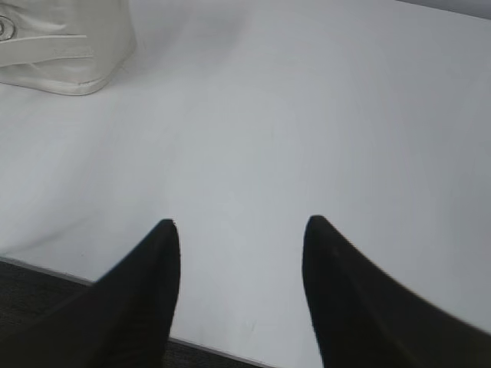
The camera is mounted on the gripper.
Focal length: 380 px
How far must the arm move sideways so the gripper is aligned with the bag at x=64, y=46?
Left: 0.177 meters.

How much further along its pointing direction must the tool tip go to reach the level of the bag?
0.310 meters.

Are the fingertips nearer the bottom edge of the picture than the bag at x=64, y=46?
Yes.

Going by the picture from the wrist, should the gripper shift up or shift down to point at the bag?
Up.

